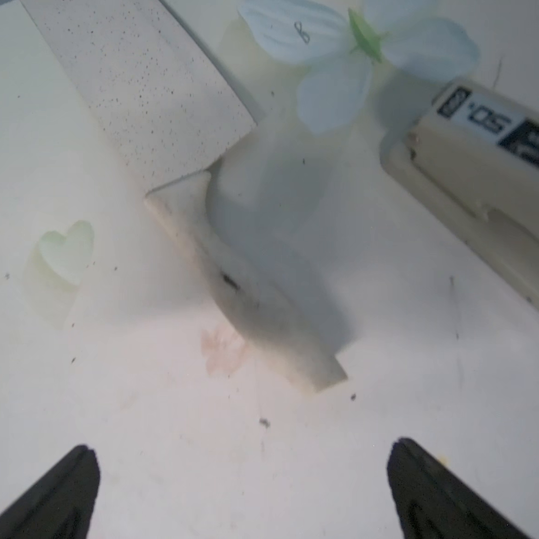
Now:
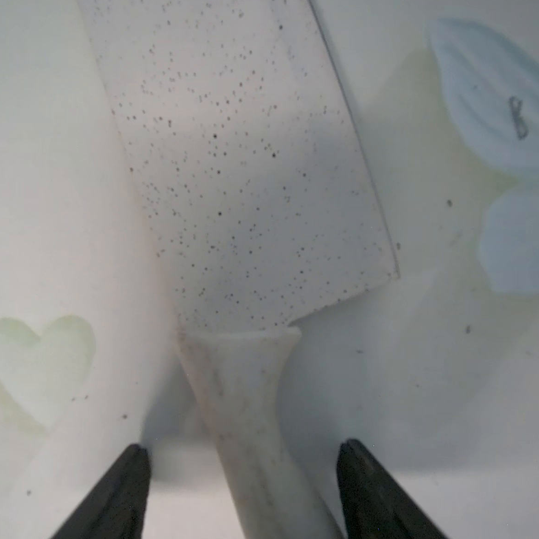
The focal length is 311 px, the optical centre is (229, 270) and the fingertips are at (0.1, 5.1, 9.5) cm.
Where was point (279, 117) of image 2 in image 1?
[170, 73]
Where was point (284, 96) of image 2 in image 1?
[170, 62]
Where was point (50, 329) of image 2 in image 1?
[70, 231]
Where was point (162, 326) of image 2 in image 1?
[132, 211]
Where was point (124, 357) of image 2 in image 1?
[111, 235]
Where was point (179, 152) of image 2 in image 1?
[125, 111]
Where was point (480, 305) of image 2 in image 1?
[308, 144]
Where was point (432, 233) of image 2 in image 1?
[267, 113]
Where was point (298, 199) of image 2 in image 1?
[190, 107]
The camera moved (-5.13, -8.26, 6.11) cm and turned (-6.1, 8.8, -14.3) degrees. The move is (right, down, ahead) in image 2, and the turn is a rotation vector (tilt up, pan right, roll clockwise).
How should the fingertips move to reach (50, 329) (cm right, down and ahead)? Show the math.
Match in image 1: (70, 231)
Lens distortion: small
With the camera's turn undone = (70, 231) rotated by (6.1, -8.8, 14.3) degrees = (20, 142)
Disparity in y = 142 - 329 = -187 px
Pixels from centre = 142 - 270 = -128 px
Depth = (focal length * move down - pixels from centre * move ahead) / disparity = (311 * (-8.26) - (-128) * 6.11) / (-187) = (-2568.86 - (-782.08)) / (-187) = -1786.78 / (-187) = 9.6 cm
Right of the camera = (x - centre x) * depth / focal length = (50 - 229) * 9.6 / 311 = -5.5 cm
Down from the camera = (y - centre y) * depth / focal length = (329 - 270) * 9.6 / 311 = 1.8 cm
From the fingertips = (right, down, depth) - fingertips = (-5.5, 1.8, 9.6) - (0.1, 5.1, 9.5) = (-5.6, -3.3, 0.1) cm
Between the fingers? no
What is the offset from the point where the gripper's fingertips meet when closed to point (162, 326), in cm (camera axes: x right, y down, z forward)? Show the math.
Match in image 1: (132, 211)
Lens distortion: small
With the camera's turn undone = (132, 211) rotated by (6.1, -8.8, 14.3) degrees = (97, 141)
Disparity in y = 141 - 326 = -185 px
Pixels from centre = 141 - 270 = -129 px
Depth = (focal length * move down - pixels from centre * move ahead) / disparity = (311 * (-8.26) - (-129) * 6.11) / (-185) = (-2568.86 - (-788.19)) / (-185) = -1780.67 / (-185) = 9.6 cm
Right of the camera: about -2.0 cm
Down from the camera: about 1.6 cm
From the fingertips = (right, down, depth) - fingertips = (-2.0, 1.6, 9.6) - (0.1, 5.1, 9.5) = (-2.1, -3.5, 0.1) cm
Between the fingers? no
